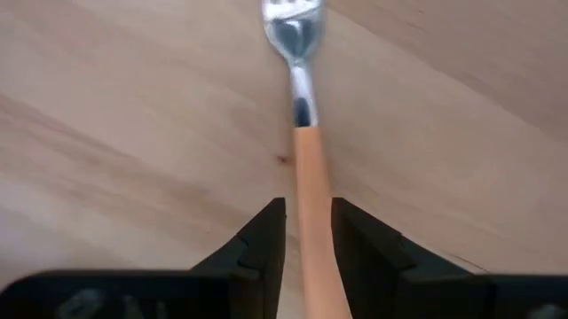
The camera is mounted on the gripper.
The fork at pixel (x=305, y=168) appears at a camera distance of 4.8 in.
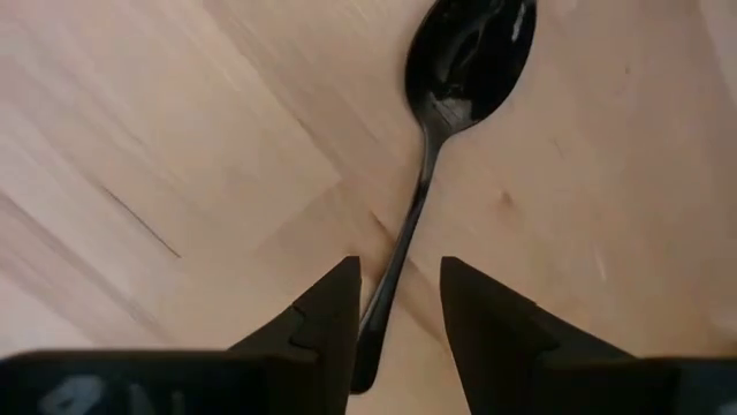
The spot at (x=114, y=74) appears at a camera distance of 4.6 in.
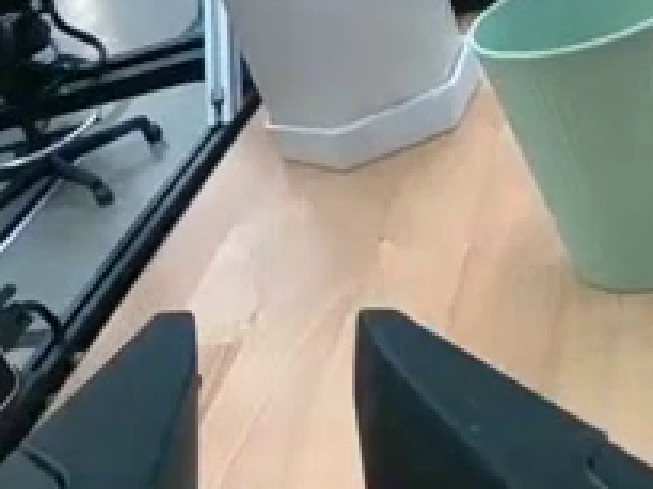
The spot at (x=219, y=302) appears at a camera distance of 20.0 in.
